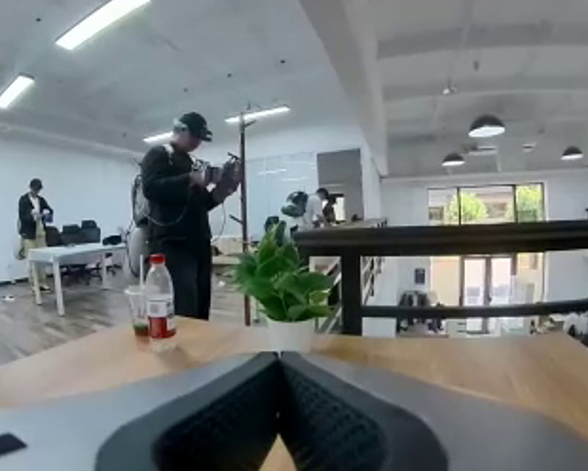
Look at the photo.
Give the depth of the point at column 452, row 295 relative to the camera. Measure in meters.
5.380 meters.
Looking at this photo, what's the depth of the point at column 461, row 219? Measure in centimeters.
569.9 centimeters.
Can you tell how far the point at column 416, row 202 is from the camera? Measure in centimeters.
600.7 centimeters.
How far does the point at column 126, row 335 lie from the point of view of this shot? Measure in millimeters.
651 millimeters.
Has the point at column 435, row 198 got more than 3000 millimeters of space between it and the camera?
Yes.
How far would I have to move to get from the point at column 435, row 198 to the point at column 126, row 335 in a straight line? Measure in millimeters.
6382 millimeters.
